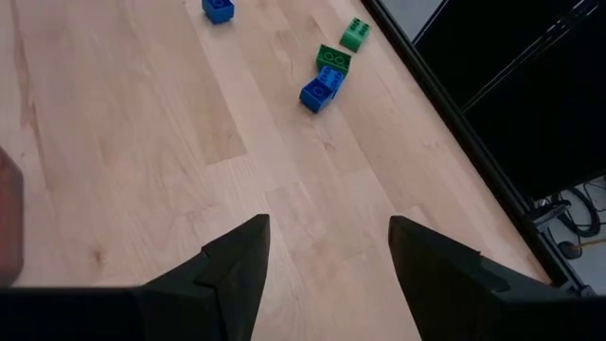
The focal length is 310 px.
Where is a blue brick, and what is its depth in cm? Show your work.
Pixel: (331, 77)
Edge pixels: (319, 75), (339, 86)
Size in pixels = √((339 - 319)² + (86 - 75)²) = 23 px
Real size ≈ 3.0 cm
Depth = focal length · real size / size in pixels = 310 · 3.0 / 23 = 40.4 cm
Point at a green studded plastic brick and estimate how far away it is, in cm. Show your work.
Pixel: (333, 58)
Edge pixels: (317, 55), (348, 66)
Size in pixels = √((348 - 317)² + (66 - 55)²) = 33 px
Real size ≈ 4.7 cm
Depth = focal length · real size / size in pixels = 310 · 4.7 / 33 = 44.2 cm
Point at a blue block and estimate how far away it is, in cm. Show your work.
Pixel: (316, 95)
Edge pixels: (306, 106), (325, 84)
Size in pixels = √((325 - 306)² + (106 - 84)²) = 29 px
Real size ≈ 3.8 cm
Depth = focal length · real size / size in pixels = 310 · 3.8 / 29 = 40.6 cm
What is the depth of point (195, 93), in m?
0.37
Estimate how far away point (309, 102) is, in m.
0.40
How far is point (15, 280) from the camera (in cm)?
24.6
